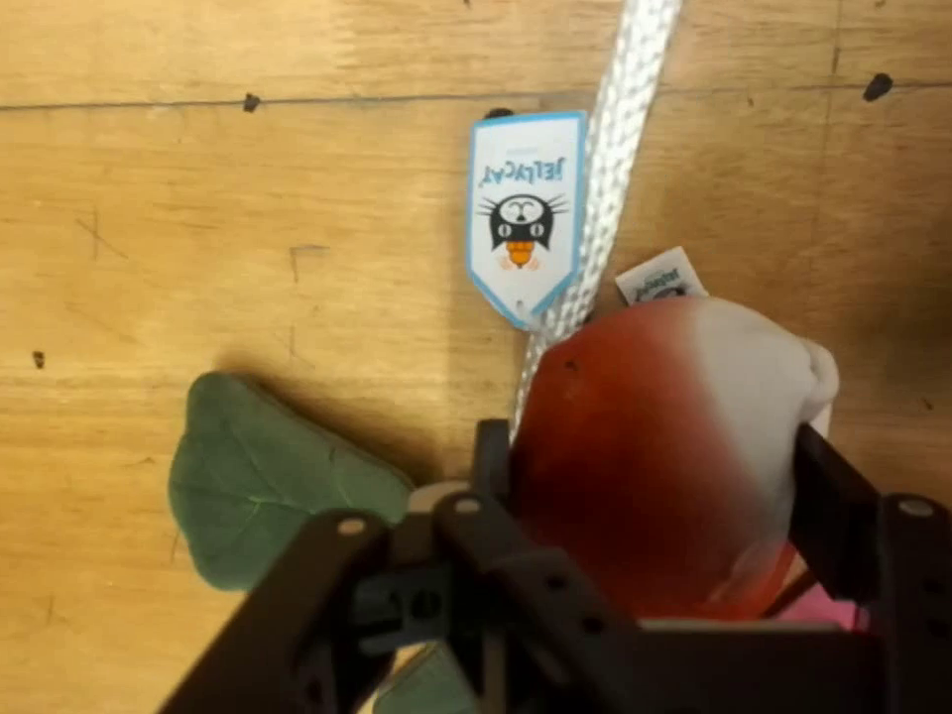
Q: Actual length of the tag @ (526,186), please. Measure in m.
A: 0.053 m
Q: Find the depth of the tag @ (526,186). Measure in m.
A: 0.178 m
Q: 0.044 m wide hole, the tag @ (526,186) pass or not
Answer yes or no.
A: yes
